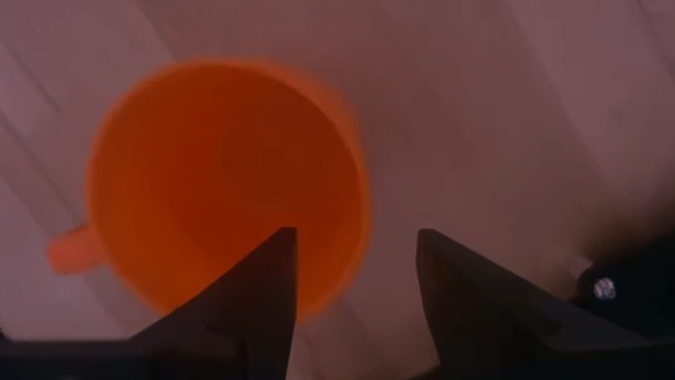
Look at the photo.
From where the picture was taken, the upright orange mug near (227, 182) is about twenty-one centimetres away.
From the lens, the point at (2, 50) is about twenty-one centimetres away.
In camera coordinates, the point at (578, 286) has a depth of twenty centimetres.
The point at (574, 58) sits nineteen centimetres from the camera.
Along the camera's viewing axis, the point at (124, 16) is twenty centimetres out.
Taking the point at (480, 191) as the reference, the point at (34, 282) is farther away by three centimetres.
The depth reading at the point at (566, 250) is twenty-two centimetres.
